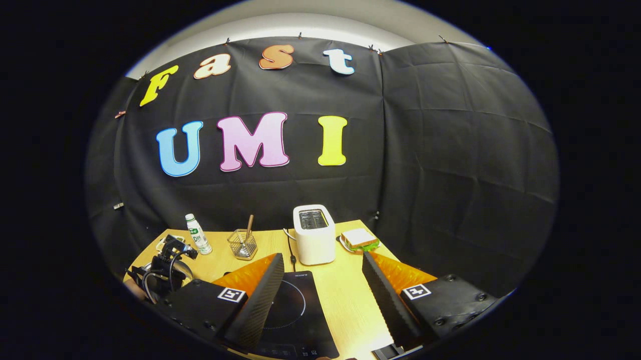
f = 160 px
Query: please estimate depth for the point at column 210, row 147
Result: 69.6cm
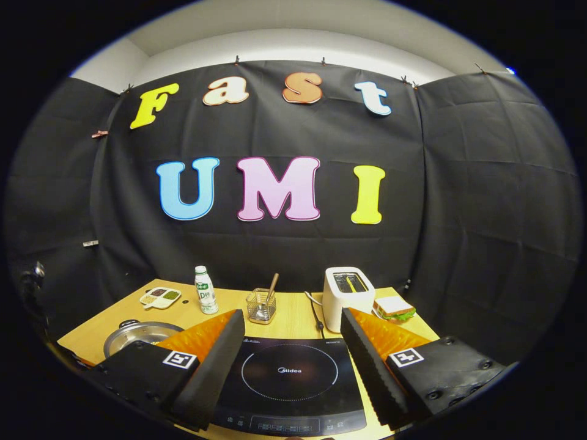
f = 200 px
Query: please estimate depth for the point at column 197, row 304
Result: 66.4cm
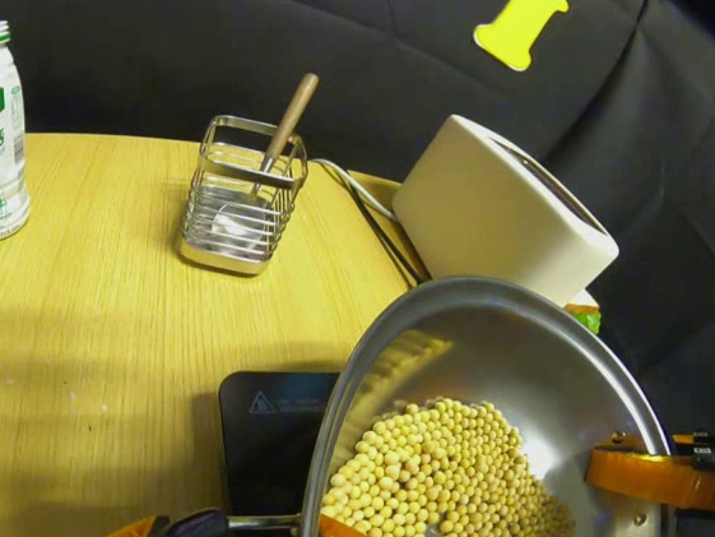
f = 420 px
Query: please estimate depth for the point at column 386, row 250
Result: 44.7cm
